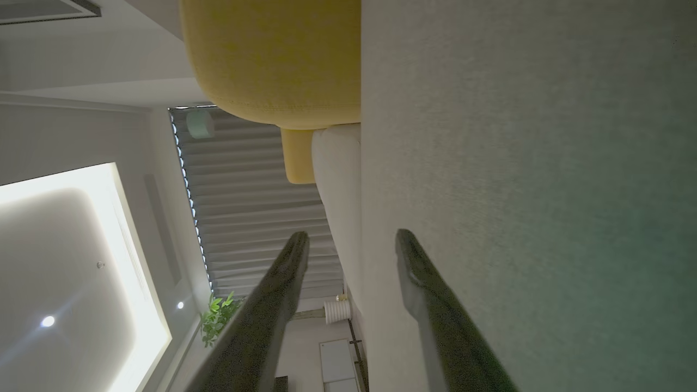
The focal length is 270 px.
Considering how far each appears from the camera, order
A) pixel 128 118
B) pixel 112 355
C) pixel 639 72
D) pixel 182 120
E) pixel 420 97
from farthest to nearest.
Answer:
1. pixel 182 120
2. pixel 128 118
3. pixel 112 355
4. pixel 420 97
5. pixel 639 72

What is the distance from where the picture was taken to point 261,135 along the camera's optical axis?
140.34 inches

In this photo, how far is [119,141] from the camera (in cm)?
277.9

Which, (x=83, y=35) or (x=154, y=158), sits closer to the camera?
(x=83, y=35)

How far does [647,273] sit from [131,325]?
4035 millimetres

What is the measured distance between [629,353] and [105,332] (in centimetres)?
369.3

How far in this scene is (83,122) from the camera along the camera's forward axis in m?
2.290

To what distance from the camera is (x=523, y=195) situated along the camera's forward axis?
4.73 inches

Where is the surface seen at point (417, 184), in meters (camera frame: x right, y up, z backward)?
(0.056, 0.027, -0.219)

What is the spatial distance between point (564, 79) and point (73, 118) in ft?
10.823

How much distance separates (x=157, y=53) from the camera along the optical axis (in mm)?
1516

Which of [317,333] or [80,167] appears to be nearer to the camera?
[80,167]

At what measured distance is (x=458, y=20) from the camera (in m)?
0.149

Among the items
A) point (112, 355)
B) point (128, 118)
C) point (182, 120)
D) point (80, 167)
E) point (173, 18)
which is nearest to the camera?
point (173, 18)

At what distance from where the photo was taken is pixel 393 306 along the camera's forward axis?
305mm

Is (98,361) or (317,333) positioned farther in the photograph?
(317,333)

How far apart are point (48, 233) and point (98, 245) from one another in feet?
1.850

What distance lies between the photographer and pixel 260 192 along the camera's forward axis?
3.794 m

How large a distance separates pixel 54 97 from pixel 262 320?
2.938m

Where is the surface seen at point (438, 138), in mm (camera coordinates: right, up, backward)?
(61, 55, -182)

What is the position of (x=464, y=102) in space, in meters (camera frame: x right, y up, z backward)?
(0.066, 0.066, -0.151)

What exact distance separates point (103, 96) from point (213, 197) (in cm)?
185.5

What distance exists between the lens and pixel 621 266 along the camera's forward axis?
0.087 metres
